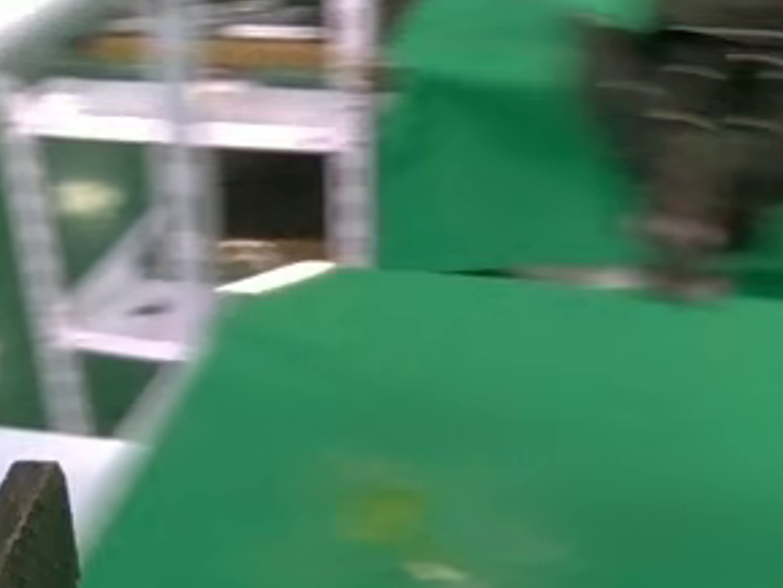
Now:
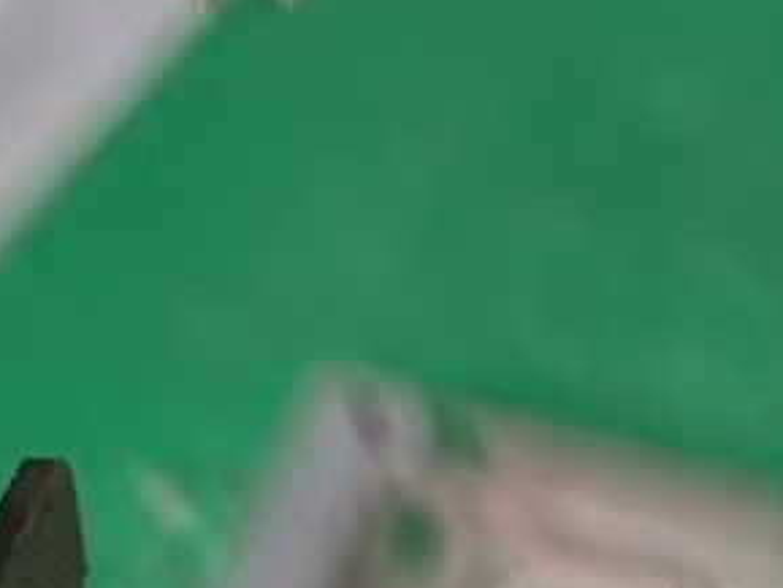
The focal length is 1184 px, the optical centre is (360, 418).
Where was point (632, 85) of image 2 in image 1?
out of view
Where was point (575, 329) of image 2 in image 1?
out of view
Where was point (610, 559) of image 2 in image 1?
out of view
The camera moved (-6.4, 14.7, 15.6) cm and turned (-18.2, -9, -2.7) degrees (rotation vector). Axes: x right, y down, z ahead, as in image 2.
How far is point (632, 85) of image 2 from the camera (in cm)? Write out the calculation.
In image 1: out of view, so can't triangulate
Depth by eye ≈ 33.7 cm
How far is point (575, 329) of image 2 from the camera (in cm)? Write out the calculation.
In image 1: out of view, so can't triangulate
Depth by eye ≈ 28.8 cm
